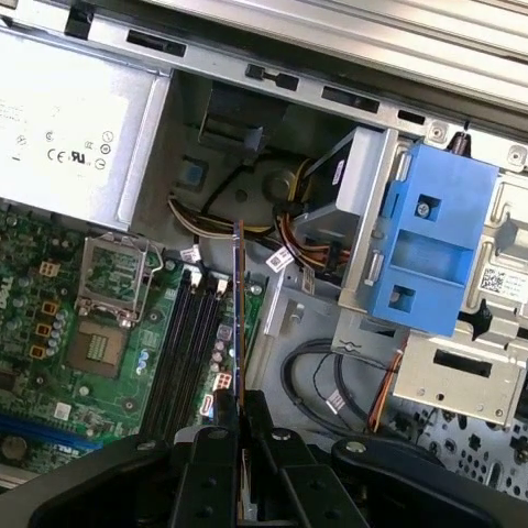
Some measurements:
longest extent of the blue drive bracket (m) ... 0.082
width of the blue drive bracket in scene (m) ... 0.045
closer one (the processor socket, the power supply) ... power supply
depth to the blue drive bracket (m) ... 0.198
